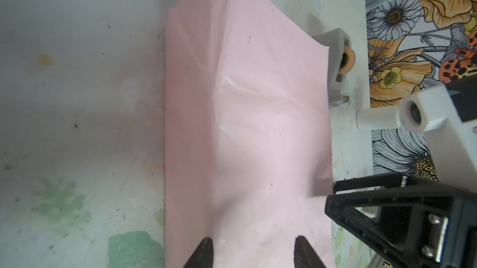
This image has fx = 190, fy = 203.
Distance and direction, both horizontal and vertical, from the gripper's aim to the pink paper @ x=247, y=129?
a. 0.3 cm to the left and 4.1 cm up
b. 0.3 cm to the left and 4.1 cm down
a. 0.3 cm to the left and 4.1 cm up
